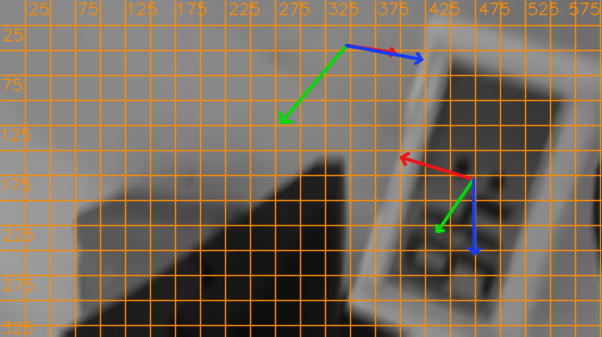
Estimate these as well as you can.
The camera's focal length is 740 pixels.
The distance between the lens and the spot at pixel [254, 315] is 0.067m.
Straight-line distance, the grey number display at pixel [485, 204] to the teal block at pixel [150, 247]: 0.073m.
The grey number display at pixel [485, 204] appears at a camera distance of 0.141m.
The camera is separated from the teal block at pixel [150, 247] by 0.167m.
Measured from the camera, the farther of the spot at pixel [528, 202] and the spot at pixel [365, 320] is the spot at pixel [365, 320].
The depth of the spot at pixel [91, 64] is 0.182m.
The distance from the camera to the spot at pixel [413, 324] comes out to 0.149m.
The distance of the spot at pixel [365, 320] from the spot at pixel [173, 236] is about 0.046m.
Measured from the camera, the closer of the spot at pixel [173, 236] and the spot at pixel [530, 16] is the spot at pixel [530, 16].
